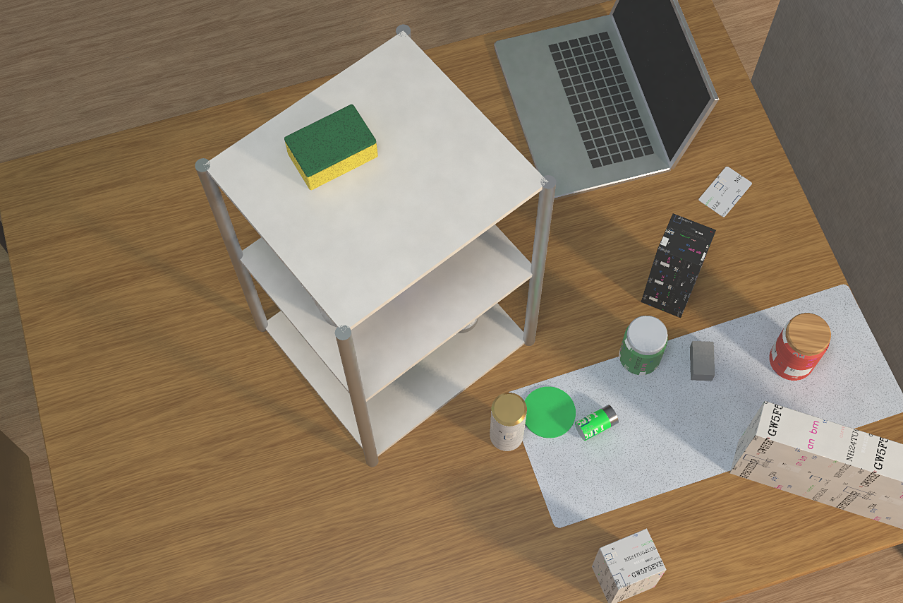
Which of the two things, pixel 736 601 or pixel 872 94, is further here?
pixel 736 601

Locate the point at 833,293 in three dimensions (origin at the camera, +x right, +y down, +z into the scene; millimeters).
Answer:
(633, -13, 2131)

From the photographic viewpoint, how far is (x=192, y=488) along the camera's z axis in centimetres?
200.8

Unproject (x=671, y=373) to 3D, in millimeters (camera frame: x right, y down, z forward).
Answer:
(355, 116, 2077)

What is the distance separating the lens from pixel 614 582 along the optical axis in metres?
1.828

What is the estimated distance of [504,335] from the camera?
209.7 centimetres

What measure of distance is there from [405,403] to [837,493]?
0.674 meters

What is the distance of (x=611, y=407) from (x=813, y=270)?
434 millimetres

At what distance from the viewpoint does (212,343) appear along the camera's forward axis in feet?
6.909

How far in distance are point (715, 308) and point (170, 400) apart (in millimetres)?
901

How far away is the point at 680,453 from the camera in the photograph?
202.3cm

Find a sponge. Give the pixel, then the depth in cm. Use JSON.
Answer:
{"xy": [331, 147], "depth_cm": 159.3}

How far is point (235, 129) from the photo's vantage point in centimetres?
226.9

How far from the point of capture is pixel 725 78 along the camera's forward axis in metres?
2.302

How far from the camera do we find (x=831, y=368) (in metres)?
2.078

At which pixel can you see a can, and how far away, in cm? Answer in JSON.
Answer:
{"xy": [508, 421], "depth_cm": 190.6}

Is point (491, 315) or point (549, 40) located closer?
point (491, 315)

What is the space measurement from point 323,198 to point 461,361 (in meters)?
0.551

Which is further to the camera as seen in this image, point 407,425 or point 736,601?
point 736,601
